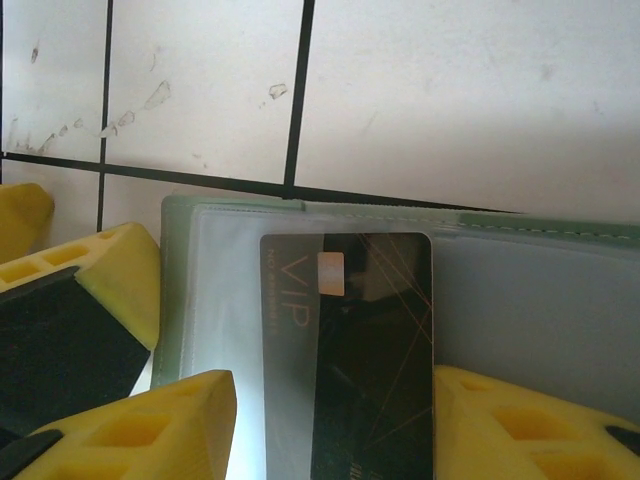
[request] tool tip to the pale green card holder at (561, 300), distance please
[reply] It's 55 mm.
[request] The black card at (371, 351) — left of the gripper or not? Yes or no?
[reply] No.
